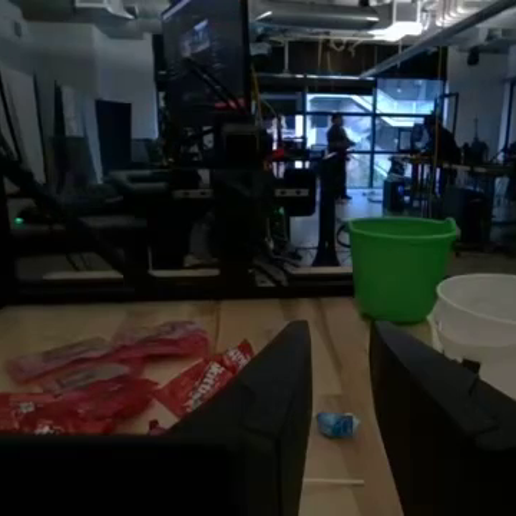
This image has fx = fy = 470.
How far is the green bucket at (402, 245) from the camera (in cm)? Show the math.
Physical size ≈ 12.6 cm
Edge pixels: (353, 270), (445, 270)
Apparent size = 445 − 353 = 92 px
Depth = focal length × physical size ÷ apparent size = 470 × 12.6 ÷ 92 = 64.4 cm
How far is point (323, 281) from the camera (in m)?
0.798
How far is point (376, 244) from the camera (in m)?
0.617
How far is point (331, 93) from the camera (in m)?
5.075
